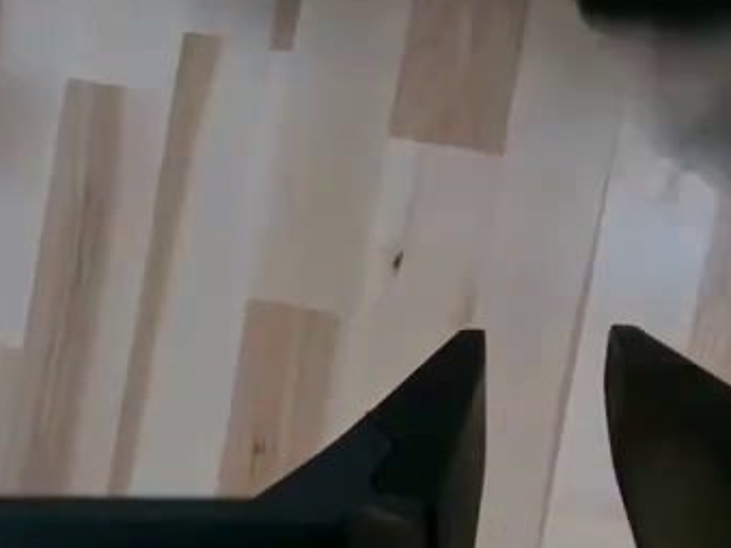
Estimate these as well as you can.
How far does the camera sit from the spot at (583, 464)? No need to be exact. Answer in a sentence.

The spot at (583, 464) lies at roughly 28 centimeters from the camera.

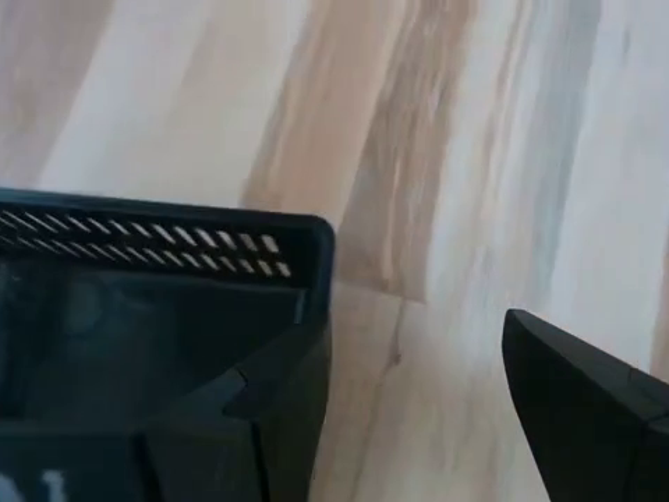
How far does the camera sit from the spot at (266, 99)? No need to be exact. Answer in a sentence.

The spot at (266, 99) lies at roughly 20 centimeters from the camera.

